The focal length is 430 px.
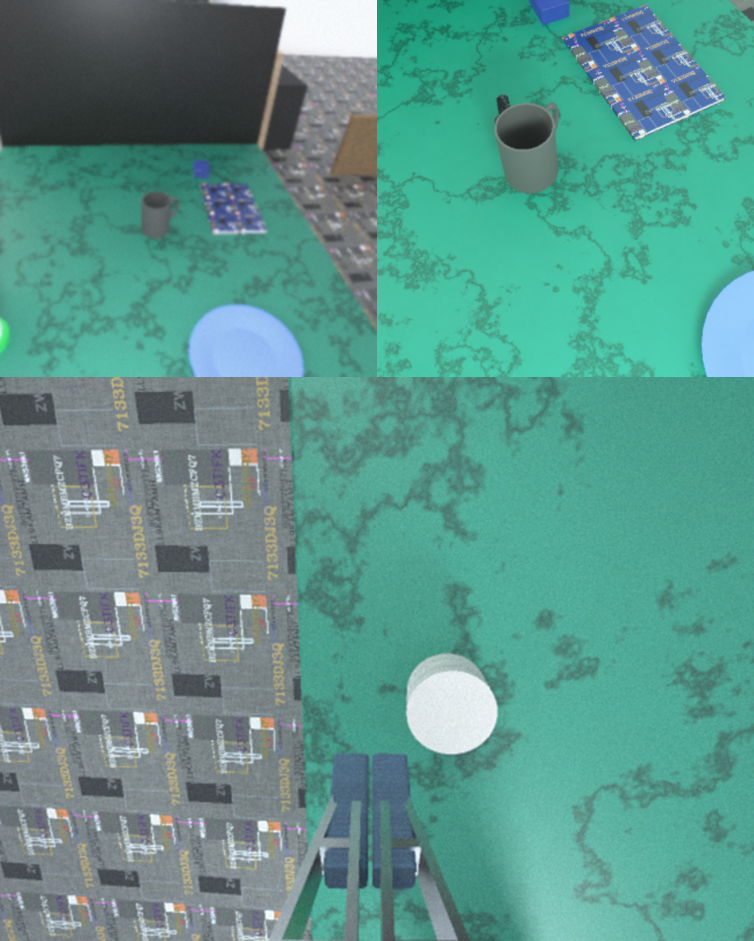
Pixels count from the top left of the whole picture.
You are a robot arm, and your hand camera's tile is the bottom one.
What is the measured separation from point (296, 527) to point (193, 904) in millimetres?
1333

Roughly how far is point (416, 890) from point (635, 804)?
6.11 inches

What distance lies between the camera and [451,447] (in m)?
0.22

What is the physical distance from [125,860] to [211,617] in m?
0.77

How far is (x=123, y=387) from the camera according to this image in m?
0.86

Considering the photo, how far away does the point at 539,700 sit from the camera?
0.835ft

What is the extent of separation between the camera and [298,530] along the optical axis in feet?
0.78

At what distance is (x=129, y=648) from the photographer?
101.5cm

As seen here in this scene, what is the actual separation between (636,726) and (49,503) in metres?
1.17

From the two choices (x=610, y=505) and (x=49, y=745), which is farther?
(x=49, y=745)

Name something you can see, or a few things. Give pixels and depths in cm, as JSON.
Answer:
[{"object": "cylinder", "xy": [450, 705], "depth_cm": 22.2}]

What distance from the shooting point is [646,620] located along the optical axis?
238 mm

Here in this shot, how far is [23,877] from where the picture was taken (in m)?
1.23

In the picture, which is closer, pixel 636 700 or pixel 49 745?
pixel 636 700

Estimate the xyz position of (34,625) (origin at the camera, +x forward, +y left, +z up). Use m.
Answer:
(1.017, 0.815, 0.080)

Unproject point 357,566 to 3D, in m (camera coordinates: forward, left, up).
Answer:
(0.241, 0.011, 0.052)

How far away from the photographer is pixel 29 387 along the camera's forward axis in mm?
877

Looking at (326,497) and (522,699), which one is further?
(522,699)
